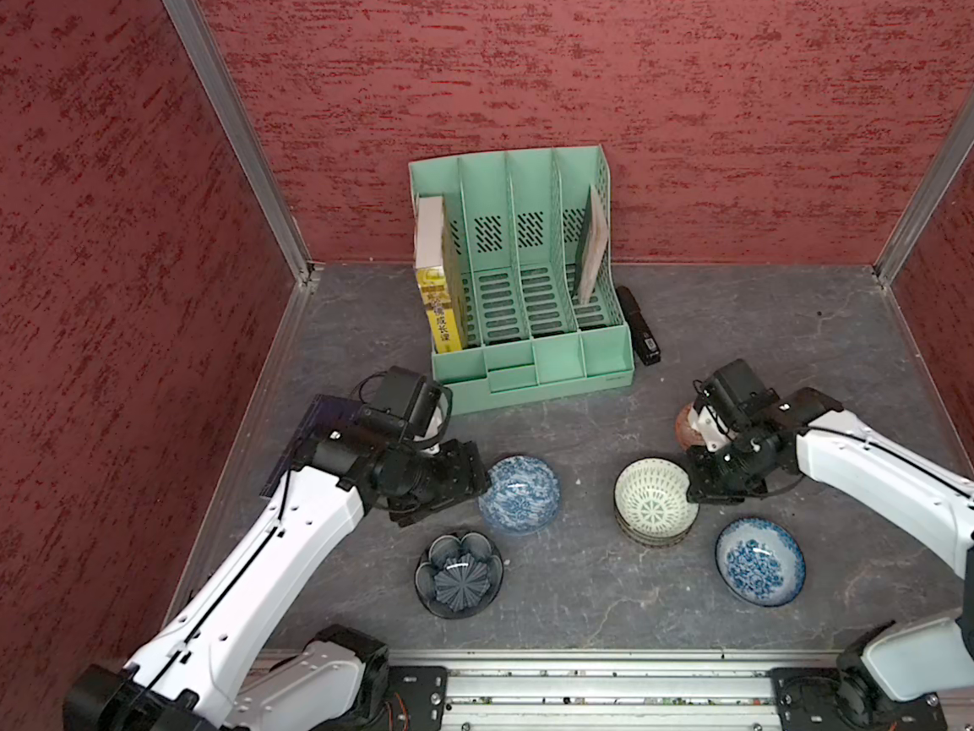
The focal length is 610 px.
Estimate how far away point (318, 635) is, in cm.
66.9
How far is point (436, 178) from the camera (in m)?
1.04
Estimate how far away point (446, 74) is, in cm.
95.5
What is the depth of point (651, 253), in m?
1.25
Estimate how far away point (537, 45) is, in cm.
91.0
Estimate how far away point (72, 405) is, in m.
0.69
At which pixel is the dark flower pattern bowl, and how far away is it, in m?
(457, 578), 0.838 m
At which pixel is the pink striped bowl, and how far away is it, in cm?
(674, 540), 82.0 cm
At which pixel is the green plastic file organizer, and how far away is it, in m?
(530, 257), 1.224 m
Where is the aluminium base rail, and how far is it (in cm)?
(497, 700), 77.3 cm
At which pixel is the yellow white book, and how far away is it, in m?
(429, 212), 0.933 m
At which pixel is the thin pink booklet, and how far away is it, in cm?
(599, 226), 104.0 cm
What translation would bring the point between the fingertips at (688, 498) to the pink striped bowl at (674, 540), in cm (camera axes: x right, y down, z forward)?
-2.5, 4.8, -3.0
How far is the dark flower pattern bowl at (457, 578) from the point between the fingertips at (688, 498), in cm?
33.7
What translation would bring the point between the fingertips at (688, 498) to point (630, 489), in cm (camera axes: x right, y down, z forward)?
-7.9, -0.6, 2.3
